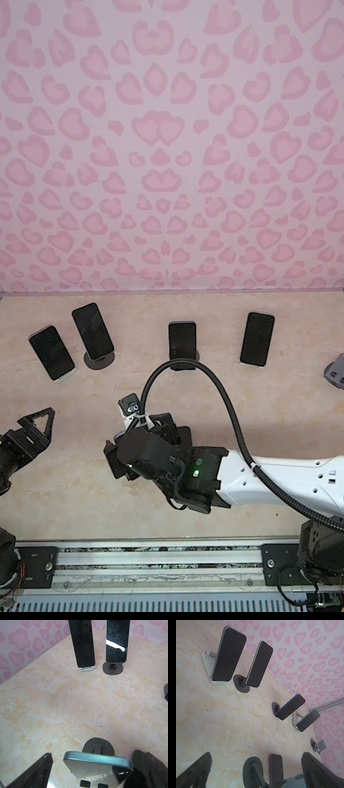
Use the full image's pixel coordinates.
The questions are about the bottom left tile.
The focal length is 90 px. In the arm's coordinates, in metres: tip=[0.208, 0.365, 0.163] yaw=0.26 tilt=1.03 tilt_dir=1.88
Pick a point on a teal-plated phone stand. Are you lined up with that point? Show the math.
Teal-plated phone stand: at (98, 766)
Going straight down, the gripper lands at: (95, 758)
Offset right in the image ≈ 0.002 m
Offset up in the image ≈ -0.007 m
Image right, in the arm's axes = (cos(yaw), sin(yaw)) = (cos(0.26), sin(0.26)) = (0.966, 0.257)
Image up, in the arm's axes = (-sin(yaw), cos(yaw)) = (-0.257, 0.966)
Move = offset right × image right + offset up × image up = 0.002 × (0.966, 0.257) + (-0.007) × (-0.257, 0.966) = (0.004, -0.006) m
Target = tip + move = (0.208, 0.365) + (0.004, -0.006) = (0.212, 0.359) m
Distance to move = √(0.004² + (-0.006)²) = 0.007 m
Lined up (within 0.02 m)? 0.007 < 0.02, so yes
